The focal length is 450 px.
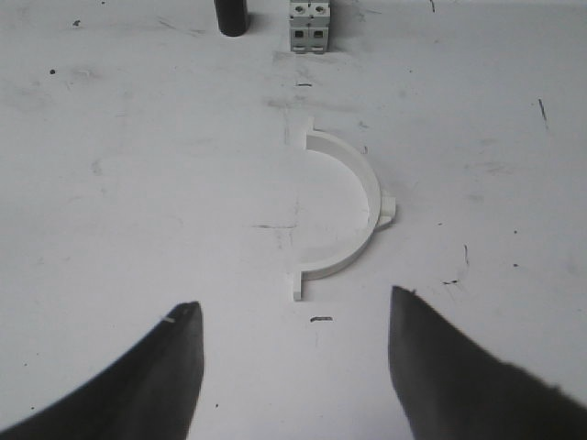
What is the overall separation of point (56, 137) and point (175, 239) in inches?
5.76

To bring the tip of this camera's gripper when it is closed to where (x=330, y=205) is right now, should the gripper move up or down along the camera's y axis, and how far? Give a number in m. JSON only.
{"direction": "up", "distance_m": 0.035}

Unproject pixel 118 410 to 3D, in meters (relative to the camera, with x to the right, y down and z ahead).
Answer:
(-0.026, 0.030, 0.069)

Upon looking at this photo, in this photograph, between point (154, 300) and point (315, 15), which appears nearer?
point (154, 300)

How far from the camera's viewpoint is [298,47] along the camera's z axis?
42.7cm

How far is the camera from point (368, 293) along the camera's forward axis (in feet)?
1.071

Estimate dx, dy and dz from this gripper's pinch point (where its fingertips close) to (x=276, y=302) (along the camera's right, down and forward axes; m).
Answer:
(-0.013, 0.035, 0.207)

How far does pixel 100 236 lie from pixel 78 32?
228 mm

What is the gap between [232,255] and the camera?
341 millimetres

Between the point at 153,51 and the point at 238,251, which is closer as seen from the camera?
the point at 238,251

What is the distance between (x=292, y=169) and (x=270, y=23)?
0.562ft

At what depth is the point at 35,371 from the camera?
30.3cm

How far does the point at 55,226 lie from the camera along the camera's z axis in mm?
351

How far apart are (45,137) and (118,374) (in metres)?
0.369

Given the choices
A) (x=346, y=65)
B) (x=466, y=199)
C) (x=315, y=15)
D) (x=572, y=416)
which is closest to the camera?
(x=572, y=416)

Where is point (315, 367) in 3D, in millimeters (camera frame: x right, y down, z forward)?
(17, 105, 303)

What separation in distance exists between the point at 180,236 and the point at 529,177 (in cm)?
28.3

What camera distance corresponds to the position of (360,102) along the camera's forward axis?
0.407 meters

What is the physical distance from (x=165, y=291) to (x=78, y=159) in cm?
14.2

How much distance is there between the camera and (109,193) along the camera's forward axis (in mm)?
364

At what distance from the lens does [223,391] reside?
0.296 metres

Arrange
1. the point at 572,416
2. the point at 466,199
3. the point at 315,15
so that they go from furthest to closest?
the point at 315,15 → the point at 466,199 → the point at 572,416

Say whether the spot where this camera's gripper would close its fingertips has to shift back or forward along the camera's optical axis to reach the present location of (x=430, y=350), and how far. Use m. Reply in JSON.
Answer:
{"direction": "back", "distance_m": 0.028}

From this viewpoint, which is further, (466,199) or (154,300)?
(466,199)

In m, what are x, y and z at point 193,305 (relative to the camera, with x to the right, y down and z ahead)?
(-0.023, 0.023, 0.108)

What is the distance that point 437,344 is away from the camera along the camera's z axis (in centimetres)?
8.8

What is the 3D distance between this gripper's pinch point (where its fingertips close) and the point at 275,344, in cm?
20.3
